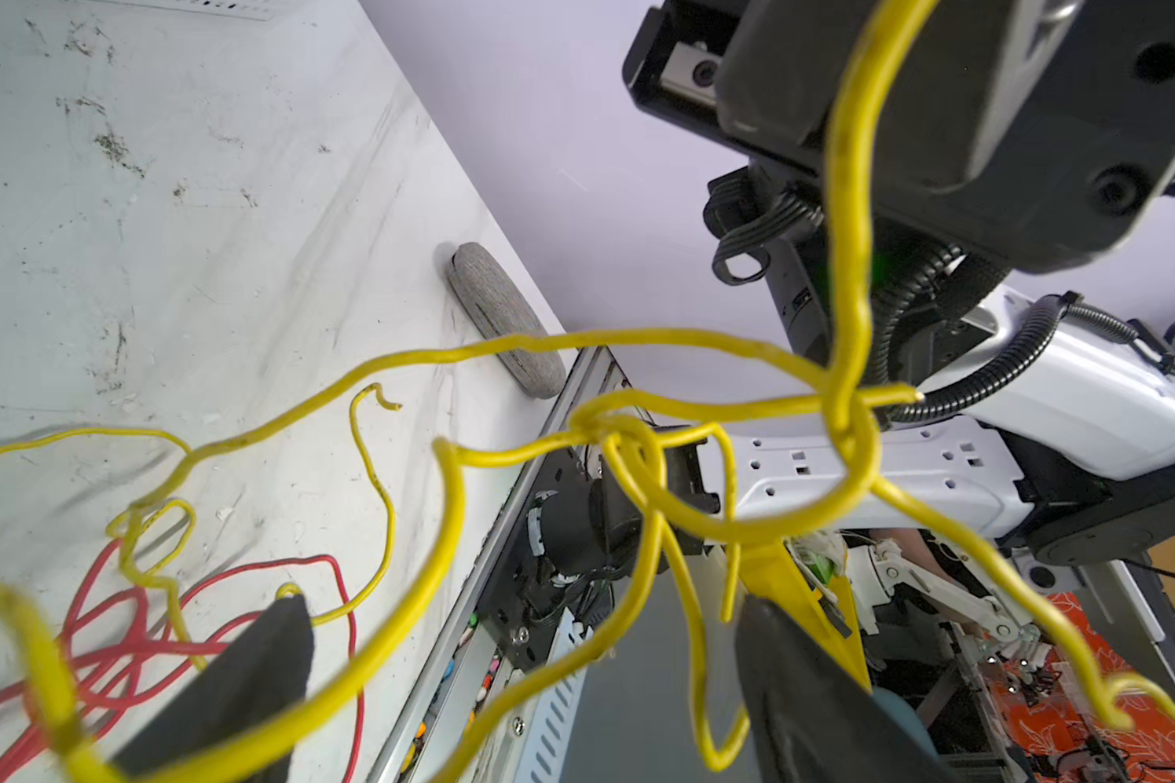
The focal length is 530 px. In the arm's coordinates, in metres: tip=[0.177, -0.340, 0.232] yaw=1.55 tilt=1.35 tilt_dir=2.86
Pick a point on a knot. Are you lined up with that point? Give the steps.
Knot: at (851, 419)
Going straight down, the gripper lands at: (79, 764)
Gap right in the image: about 0.000 m
Gap up in the image: about 0.014 m
Image right, in the arm's axes = (cos(yaw), sin(yaw)) = (cos(1.55), sin(1.55)) = (0.021, 1.000)
Image up, in the arm's axes = (-sin(yaw), cos(yaw)) = (-1.000, 0.021)
Move = gap right * image right + gap up * image up = 0.000 * (0.021, 1.000) + 0.014 * (-1.000, 0.021) = (-0.014, 0.000) m
New position = tip + move = (0.177, -0.340) + (-0.014, 0.000) = (0.163, -0.340) m
Distance to move = sqrt((-0.014)^2 + 0.000^2) = 0.014 m
Lined up (within 0.02 m)? 0.014 < 0.02, so yes
